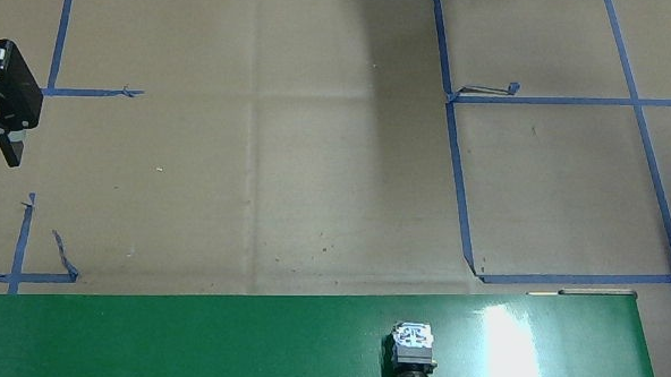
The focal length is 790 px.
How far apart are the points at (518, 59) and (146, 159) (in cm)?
49.2
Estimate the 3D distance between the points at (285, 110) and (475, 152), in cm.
23.5
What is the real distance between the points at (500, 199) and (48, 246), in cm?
51.2
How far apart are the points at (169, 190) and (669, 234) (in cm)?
57.4
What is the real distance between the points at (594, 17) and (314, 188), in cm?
46.6
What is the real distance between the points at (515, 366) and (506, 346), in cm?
2.2
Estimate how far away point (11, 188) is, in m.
0.898
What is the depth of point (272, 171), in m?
0.918
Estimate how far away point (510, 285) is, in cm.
86.6
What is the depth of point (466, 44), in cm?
103.2
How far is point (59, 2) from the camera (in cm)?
103.6
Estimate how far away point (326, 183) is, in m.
0.917
